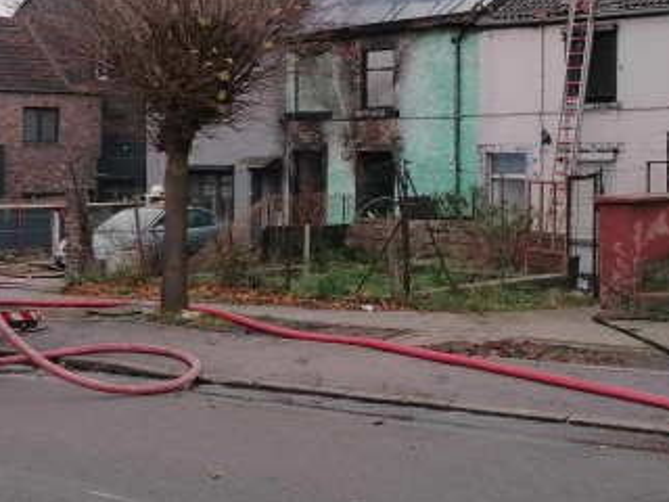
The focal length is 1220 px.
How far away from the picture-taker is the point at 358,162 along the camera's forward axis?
92.9 ft

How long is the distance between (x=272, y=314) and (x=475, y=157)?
12929 millimetres

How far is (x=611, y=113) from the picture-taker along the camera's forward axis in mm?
23566

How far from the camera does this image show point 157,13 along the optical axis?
1340cm

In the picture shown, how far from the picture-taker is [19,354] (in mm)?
11868

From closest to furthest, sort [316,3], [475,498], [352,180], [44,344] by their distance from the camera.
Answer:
[475,498]
[44,344]
[316,3]
[352,180]

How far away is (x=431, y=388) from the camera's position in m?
9.96

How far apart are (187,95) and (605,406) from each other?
660 centimetres

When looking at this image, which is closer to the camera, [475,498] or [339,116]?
[475,498]

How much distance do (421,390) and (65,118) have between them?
30.7 meters

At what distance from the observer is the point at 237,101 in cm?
1480

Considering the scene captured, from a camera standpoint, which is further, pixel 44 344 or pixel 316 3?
pixel 316 3

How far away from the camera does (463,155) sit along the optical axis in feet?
86.4

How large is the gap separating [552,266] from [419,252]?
2144 millimetres

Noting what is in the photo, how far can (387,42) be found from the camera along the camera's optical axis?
90.7 feet

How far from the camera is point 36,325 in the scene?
40.8 ft

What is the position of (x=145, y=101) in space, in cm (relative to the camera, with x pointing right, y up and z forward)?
(-222, 176, 1422)

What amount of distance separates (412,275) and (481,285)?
1.28m

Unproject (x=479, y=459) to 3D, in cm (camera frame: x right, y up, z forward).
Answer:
(92, -132, 782)

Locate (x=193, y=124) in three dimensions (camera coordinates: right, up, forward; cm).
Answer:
(-164, 148, 1412)

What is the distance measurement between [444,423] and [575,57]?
16432mm

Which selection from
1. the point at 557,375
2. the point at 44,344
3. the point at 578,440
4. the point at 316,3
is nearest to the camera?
the point at 578,440

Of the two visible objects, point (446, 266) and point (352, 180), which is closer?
point (446, 266)
